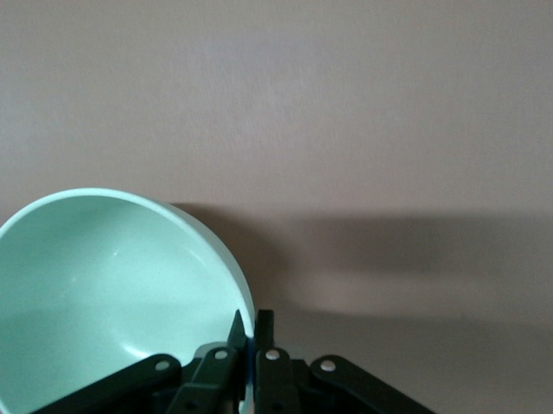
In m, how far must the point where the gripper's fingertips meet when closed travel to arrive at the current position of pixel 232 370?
0.054

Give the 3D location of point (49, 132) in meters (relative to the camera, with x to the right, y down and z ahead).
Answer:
(-0.141, -0.047, 0.204)

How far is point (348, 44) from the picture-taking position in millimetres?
167

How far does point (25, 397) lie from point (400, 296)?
18.7cm

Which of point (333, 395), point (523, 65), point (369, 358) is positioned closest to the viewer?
point (333, 395)

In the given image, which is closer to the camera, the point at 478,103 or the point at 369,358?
the point at 478,103

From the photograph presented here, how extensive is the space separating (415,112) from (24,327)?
0.219 metres

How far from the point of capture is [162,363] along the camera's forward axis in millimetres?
110

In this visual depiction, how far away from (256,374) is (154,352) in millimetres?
109

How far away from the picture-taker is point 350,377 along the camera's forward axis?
4.08 inches

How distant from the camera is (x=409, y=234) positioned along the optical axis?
17.2 cm

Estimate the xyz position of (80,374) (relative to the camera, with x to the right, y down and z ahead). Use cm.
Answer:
(-10.4, 8.8, 17.4)

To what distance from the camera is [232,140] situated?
0.604 feet

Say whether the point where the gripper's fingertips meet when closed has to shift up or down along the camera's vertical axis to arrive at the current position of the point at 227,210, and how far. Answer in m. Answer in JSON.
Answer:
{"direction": "up", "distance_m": 0.058}

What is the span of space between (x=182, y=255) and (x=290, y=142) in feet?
0.281

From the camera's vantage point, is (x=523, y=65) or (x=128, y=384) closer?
(x=128, y=384)

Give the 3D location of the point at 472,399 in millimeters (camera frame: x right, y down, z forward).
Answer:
(103, 102, 176)

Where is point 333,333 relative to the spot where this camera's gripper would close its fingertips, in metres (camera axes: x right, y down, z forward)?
(0.041, 0.010, 0.021)

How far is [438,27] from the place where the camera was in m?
0.159

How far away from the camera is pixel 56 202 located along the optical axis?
139 millimetres

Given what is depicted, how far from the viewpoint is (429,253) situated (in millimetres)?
171

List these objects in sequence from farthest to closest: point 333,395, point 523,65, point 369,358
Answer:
point 369,358, point 523,65, point 333,395

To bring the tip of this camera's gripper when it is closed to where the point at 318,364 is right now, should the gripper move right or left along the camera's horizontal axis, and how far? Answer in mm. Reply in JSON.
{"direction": "right", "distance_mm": 24}

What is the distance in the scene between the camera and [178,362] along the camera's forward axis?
0.113m

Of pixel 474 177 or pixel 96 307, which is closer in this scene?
pixel 474 177

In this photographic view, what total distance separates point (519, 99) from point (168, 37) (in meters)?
0.182

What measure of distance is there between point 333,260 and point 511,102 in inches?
4.55
